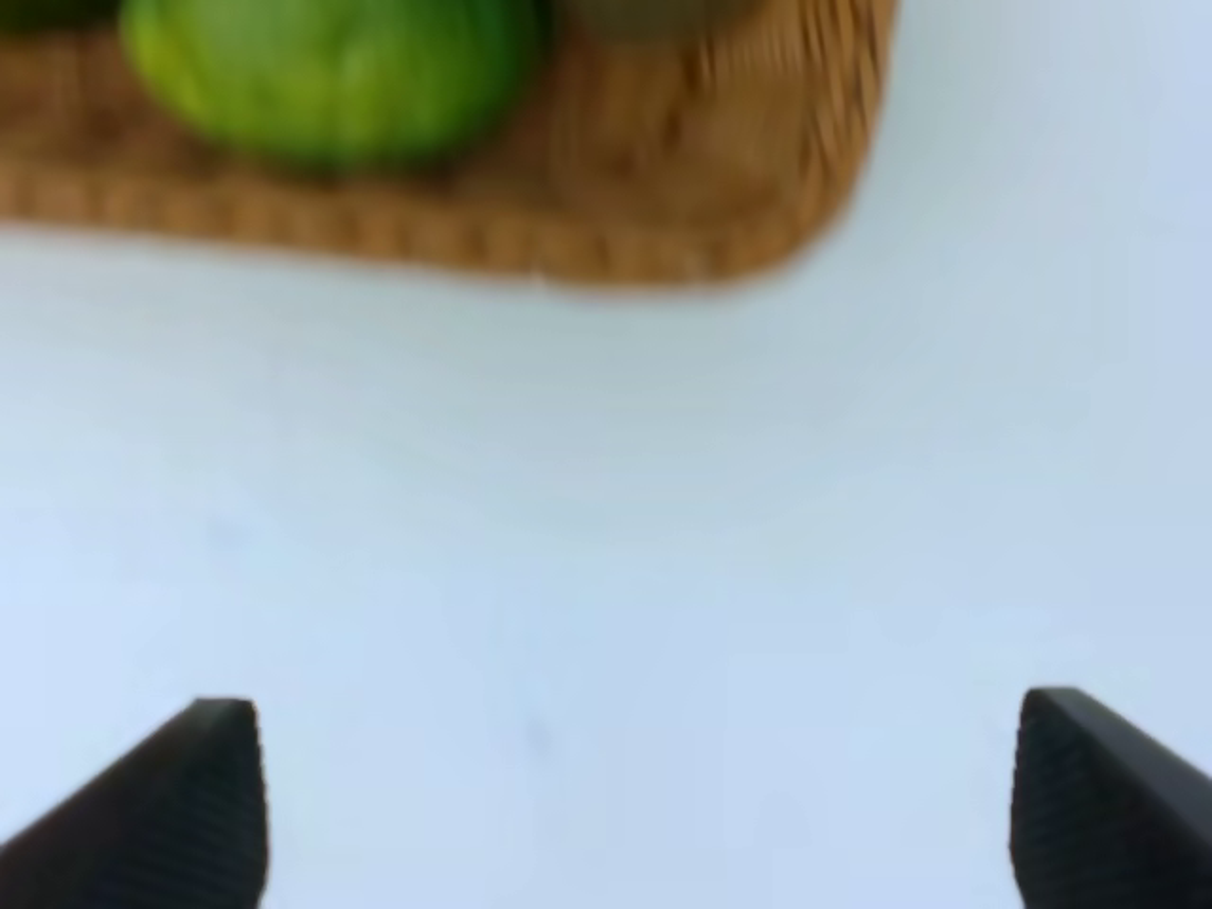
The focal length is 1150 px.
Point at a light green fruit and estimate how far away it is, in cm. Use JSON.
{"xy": [334, 76], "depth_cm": 24.4}
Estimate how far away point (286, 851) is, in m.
0.332
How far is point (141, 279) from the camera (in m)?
0.308
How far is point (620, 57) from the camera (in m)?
0.287
